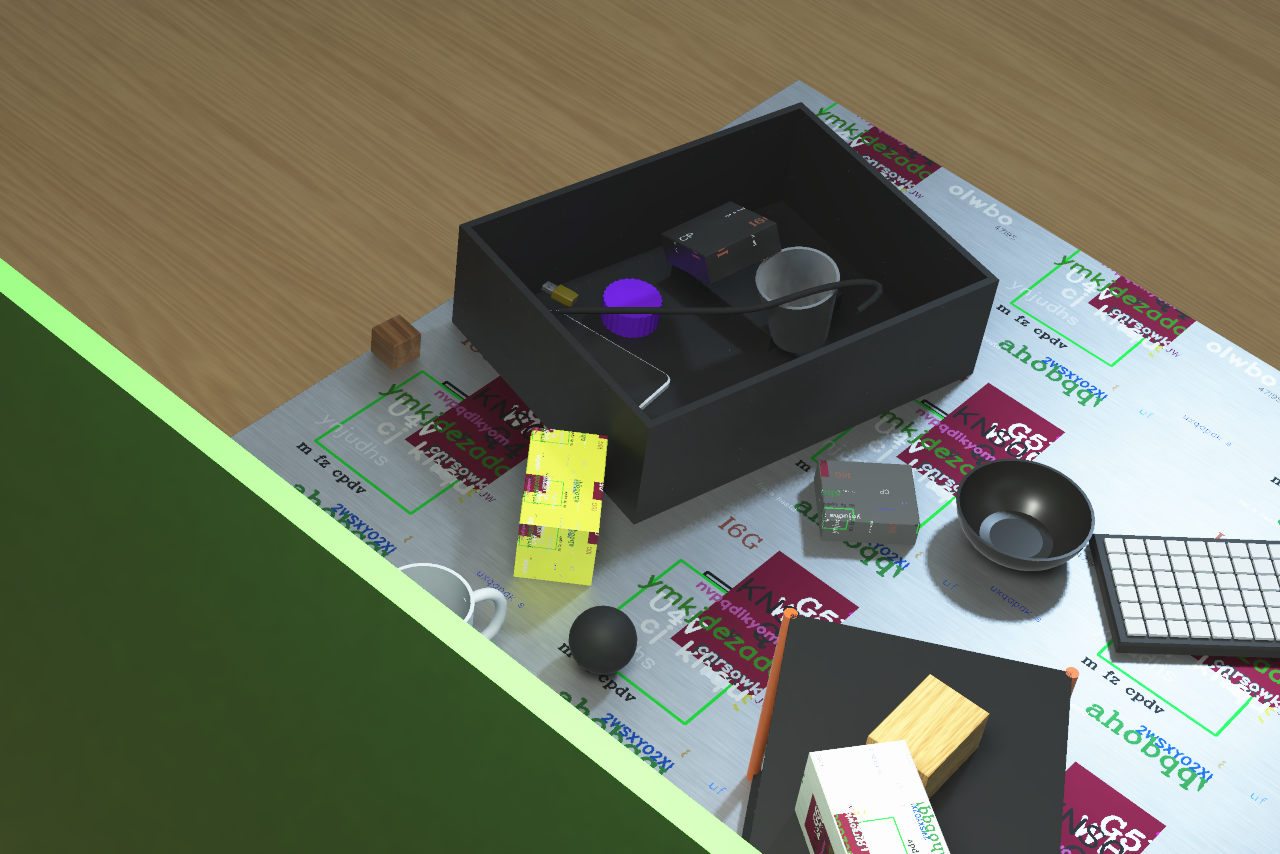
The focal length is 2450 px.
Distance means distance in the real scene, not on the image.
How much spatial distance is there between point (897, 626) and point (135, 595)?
725 mm

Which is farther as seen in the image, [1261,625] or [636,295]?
[636,295]

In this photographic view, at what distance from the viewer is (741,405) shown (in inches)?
84.16

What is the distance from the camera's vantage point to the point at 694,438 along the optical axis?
2.126 metres

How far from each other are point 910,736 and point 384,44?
264.5 centimetres

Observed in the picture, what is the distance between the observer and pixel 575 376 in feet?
7.057

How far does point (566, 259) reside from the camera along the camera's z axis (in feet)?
7.707

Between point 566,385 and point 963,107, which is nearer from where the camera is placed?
point 566,385

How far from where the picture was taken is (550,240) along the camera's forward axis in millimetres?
2316

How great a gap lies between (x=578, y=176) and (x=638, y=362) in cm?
168.9

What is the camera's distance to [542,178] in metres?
3.928

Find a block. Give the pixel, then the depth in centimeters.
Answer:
(934, 730), 171.8 centimeters

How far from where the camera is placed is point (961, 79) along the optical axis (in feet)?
13.931

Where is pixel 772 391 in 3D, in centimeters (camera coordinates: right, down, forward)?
(11.6, -3.1, 215.3)

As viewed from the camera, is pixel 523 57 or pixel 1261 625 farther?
pixel 523 57

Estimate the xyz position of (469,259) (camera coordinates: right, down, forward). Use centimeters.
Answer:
(-15.6, -15.3, 224.2)

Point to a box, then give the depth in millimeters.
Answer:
(866, 502), 2170 millimeters

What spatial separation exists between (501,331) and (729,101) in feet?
6.441

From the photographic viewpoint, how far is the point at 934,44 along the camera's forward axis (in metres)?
4.312
